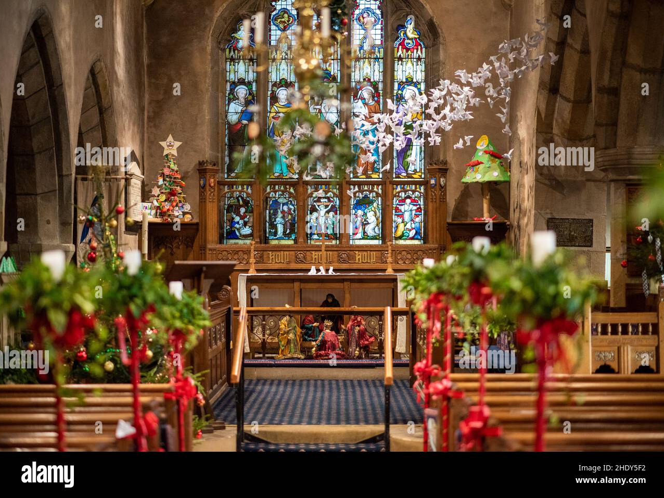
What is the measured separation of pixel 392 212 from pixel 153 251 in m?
3.35

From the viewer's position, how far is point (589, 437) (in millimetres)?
3349

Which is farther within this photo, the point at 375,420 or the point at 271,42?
the point at 271,42

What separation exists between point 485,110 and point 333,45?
273 inches

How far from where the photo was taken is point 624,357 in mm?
6347

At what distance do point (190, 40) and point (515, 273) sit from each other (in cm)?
947

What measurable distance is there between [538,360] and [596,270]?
6921 millimetres

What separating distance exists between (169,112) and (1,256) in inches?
222

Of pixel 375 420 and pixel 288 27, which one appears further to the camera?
pixel 288 27

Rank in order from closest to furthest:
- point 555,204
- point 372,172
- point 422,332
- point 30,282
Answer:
point 30,282
point 422,332
point 555,204
point 372,172

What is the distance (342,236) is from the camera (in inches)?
437

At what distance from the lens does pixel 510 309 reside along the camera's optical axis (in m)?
3.04

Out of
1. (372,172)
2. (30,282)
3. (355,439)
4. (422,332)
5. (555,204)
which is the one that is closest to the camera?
(30,282)

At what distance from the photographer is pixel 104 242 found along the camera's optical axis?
20.7 feet

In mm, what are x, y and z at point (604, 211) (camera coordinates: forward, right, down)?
(9712, 3307, -461)

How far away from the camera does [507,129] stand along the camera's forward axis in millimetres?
9504

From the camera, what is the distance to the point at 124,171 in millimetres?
9841

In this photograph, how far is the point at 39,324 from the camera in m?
3.14

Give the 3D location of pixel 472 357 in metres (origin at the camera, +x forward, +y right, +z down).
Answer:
(7.86, 1.38, 1.07)

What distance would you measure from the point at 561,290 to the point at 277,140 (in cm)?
866

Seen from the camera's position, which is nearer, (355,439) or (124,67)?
(355,439)

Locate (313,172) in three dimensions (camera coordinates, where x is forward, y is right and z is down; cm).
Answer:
(1100, -25, -105)

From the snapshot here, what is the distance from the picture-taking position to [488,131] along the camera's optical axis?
448 inches
